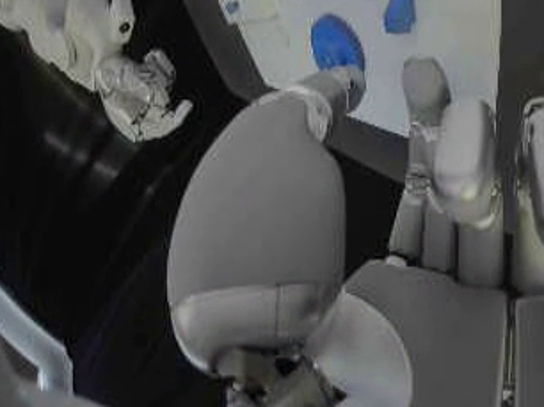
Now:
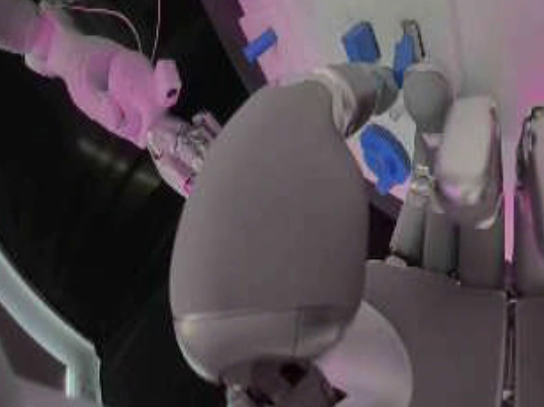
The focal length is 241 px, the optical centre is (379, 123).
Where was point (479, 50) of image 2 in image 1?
out of view
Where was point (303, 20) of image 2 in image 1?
out of view
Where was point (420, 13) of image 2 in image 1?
out of view
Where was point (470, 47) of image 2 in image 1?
out of view
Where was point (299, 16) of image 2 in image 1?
out of view
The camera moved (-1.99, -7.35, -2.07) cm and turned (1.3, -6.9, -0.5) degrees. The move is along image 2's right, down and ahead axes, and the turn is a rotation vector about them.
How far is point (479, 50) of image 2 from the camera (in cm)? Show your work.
In image 1: out of view, so can't triangulate
Depth ≈ 11.7 cm
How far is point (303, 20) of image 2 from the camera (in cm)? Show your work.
In image 1: out of view, so can't triangulate
Depth ≈ 20.5 cm
